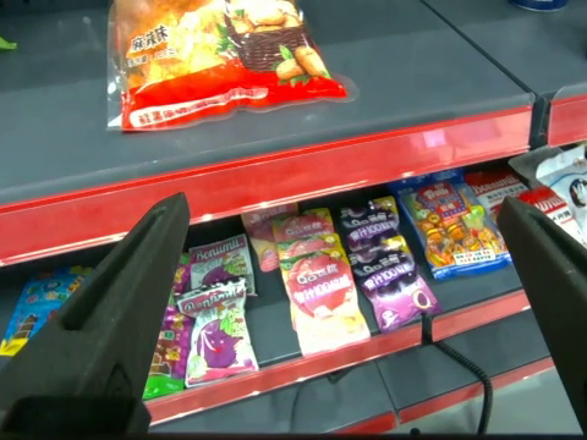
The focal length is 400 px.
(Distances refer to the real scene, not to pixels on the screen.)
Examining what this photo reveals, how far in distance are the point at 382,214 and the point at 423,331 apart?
23.1 cm

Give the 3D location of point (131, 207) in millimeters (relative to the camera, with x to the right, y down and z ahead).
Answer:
(-113, -9, 288)

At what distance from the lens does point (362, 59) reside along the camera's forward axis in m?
0.385

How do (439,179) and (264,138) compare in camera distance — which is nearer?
(264,138)

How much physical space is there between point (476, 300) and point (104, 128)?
2.024ft

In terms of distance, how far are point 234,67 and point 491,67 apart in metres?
0.239

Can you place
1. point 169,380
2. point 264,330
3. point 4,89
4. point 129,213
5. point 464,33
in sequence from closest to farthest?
point 129,213
point 4,89
point 464,33
point 169,380
point 264,330

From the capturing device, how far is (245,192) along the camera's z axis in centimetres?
30.2

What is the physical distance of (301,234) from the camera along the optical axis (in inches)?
29.32

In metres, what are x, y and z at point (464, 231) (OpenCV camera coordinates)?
(0.314, 0.022, 0.726)

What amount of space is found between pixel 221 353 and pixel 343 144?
1.403 ft

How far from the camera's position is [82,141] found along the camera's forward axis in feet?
1.021

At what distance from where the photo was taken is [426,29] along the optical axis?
0.425 metres

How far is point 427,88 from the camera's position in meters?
0.347

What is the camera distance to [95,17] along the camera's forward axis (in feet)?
1.498

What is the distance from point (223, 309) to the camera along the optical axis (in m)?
0.648

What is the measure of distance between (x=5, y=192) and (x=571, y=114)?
1.464ft

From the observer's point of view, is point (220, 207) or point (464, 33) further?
point (464, 33)

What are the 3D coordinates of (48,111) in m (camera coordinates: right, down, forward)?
(-0.199, -0.088, 0.341)

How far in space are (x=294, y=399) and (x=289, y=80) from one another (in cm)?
83.0

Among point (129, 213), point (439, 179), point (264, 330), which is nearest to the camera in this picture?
point (129, 213)

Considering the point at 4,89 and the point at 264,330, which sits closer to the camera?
the point at 4,89

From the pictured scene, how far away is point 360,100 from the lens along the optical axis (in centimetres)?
33.7
